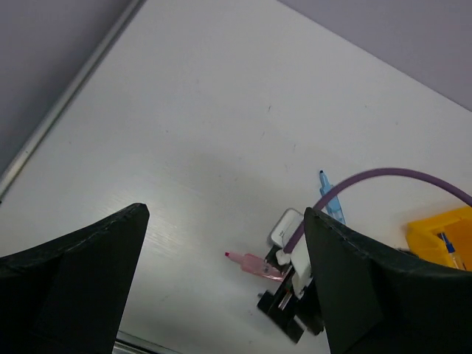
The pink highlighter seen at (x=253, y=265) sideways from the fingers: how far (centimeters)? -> My estimate is 3.2cm right.
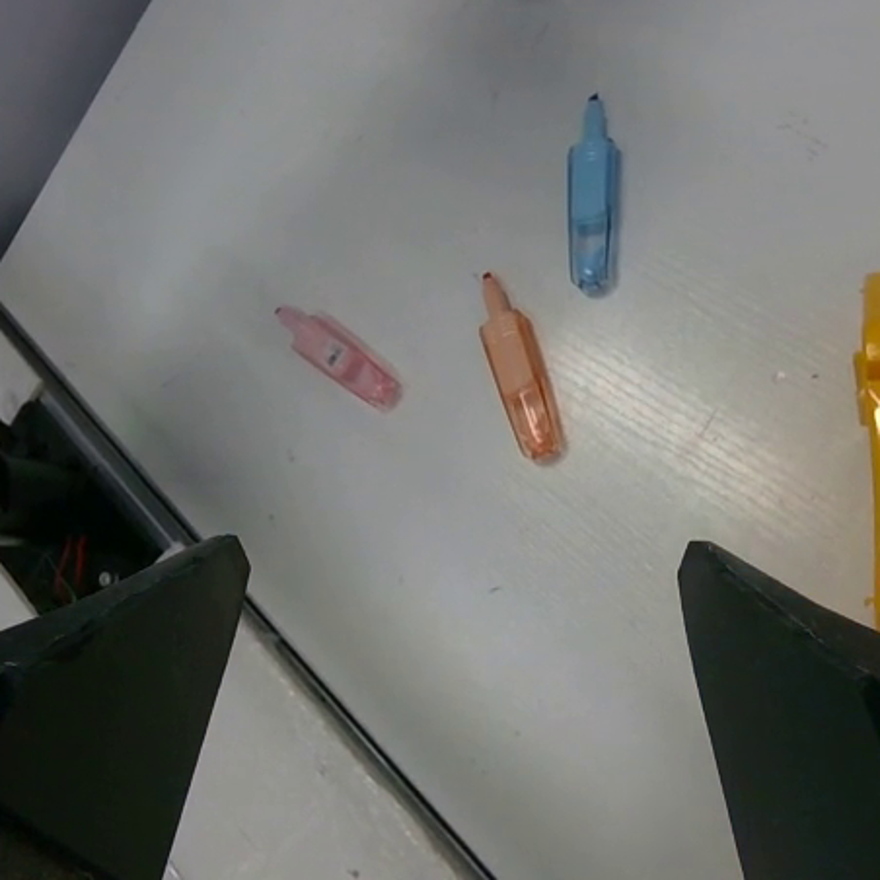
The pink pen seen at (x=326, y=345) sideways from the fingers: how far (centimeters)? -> My estimate is 9.6cm left.
